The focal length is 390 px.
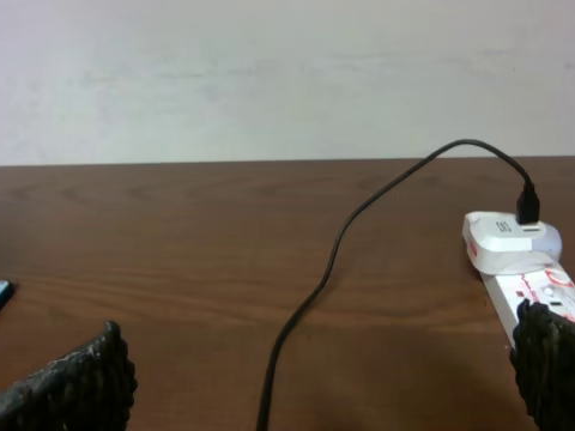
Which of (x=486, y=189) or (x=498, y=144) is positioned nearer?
(x=486, y=189)

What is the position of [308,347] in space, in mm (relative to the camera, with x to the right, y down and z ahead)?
(17, 104, 306)

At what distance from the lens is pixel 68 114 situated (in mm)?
656

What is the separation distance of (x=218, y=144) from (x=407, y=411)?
49.7 centimetres

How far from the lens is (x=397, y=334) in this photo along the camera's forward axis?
1.003 feet

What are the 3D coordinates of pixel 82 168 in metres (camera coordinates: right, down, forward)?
(-0.355, -0.082, 0.693)

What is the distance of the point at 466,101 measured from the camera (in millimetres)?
541

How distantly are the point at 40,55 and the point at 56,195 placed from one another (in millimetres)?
219

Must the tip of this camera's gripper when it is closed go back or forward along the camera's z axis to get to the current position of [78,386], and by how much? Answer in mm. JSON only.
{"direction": "back", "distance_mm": 17}

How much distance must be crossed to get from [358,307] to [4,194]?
58.5cm

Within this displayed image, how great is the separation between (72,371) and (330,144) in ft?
1.842

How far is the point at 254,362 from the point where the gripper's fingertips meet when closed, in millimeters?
221

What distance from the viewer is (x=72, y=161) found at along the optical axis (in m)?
0.702

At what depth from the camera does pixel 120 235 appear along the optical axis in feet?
1.588

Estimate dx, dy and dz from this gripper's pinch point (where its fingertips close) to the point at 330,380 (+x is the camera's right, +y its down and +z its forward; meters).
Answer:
(0.026, 0.084, 0.183)

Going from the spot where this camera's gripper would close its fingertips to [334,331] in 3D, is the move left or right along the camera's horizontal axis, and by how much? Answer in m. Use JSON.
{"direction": "right", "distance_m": 0.034}

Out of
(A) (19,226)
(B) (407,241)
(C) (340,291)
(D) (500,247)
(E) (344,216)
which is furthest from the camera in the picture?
(A) (19,226)

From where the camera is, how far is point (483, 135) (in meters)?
0.561

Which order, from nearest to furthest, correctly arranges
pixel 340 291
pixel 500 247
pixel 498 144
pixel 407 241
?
pixel 500 247 < pixel 340 291 < pixel 407 241 < pixel 498 144

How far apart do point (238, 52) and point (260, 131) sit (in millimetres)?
119

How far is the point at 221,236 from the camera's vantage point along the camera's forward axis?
458 millimetres

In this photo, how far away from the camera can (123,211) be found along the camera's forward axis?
53.6cm

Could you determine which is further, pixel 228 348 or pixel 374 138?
pixel 374 138

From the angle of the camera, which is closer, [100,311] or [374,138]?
[100,311]

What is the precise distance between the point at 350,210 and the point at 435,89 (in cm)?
22.7

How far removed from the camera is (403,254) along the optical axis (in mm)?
393

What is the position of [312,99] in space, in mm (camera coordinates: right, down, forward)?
(38, -173, 579)
